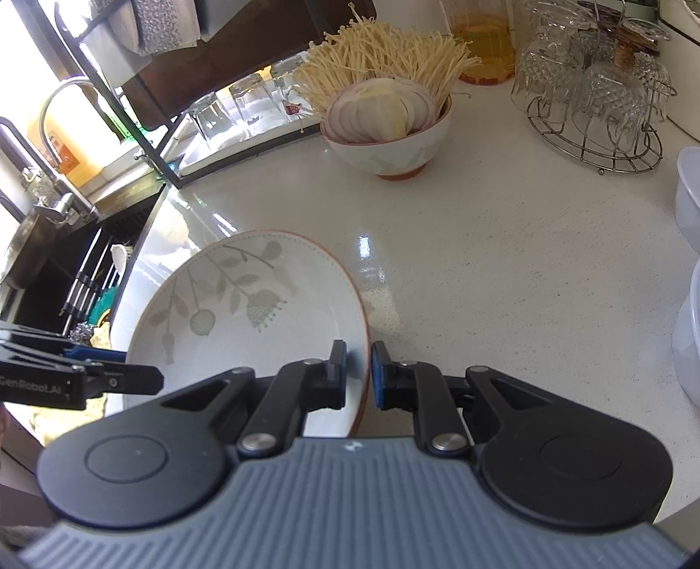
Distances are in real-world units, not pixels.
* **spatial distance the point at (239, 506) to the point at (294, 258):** 6.5 inches
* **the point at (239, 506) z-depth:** 1.5 inches
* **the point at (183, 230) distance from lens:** 14.7 inches
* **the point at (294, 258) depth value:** 7.7 inches
